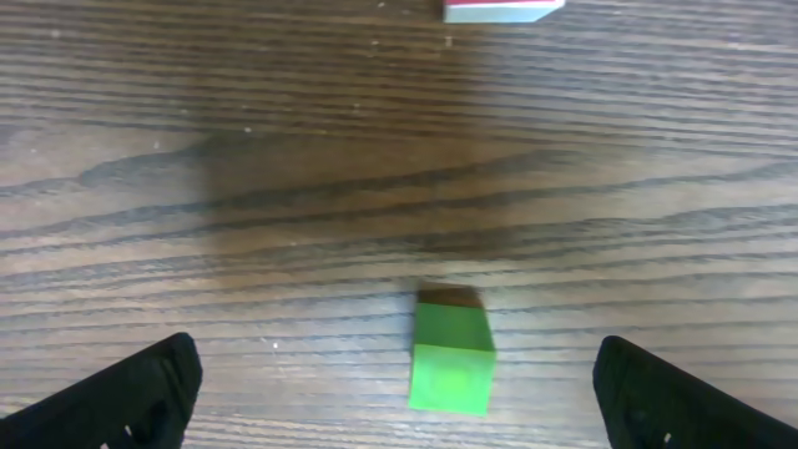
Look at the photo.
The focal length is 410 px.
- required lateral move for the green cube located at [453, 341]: right
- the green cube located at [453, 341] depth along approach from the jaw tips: 26 mm
